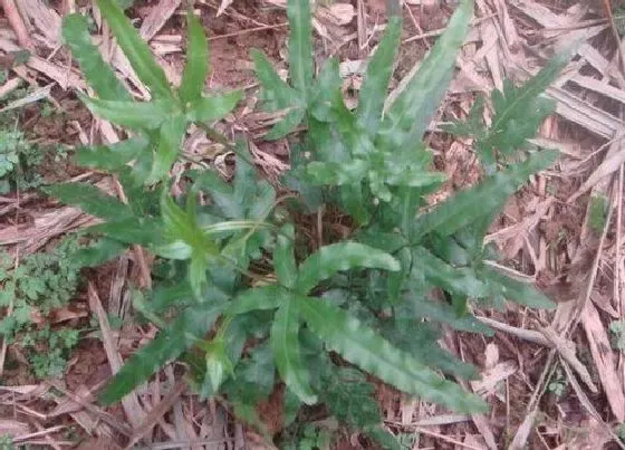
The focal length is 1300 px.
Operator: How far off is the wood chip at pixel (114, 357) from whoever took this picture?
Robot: approximately 78.7cm
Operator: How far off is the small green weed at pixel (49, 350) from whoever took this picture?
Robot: approximately 78.7cm
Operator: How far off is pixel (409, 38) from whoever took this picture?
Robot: approximately 85.4cm
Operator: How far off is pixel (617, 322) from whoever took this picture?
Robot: approximately 83.5cm
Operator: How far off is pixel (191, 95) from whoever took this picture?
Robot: approximately 62.1cm
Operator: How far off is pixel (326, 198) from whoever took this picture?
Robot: approximately 74.0cm
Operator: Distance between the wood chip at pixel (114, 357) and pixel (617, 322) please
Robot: approximately 31.9cm
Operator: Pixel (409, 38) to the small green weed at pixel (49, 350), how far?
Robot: approximately 30.5cm
